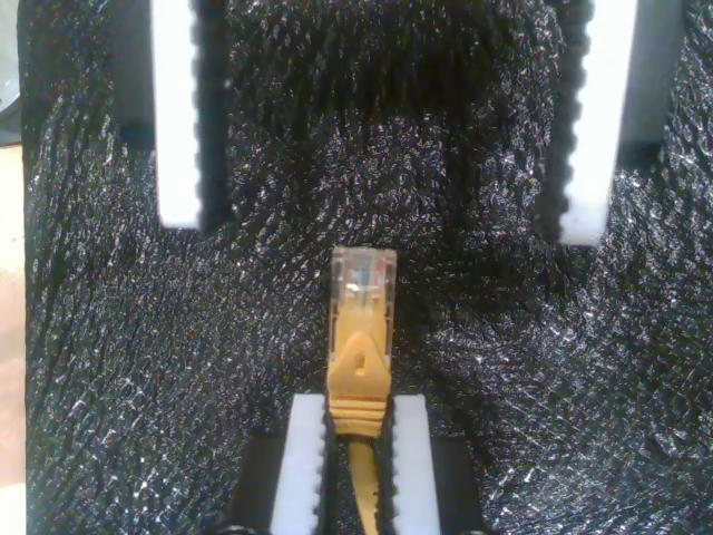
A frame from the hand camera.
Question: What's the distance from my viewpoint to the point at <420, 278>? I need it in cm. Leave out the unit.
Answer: 37.4

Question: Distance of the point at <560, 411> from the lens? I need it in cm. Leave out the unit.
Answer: 35.6

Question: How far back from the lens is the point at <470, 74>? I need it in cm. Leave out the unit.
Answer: 38.6

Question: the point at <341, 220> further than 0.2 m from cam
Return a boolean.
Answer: true

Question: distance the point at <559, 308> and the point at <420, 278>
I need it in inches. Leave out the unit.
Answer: 3.0

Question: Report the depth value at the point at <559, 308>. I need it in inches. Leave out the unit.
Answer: 14.4

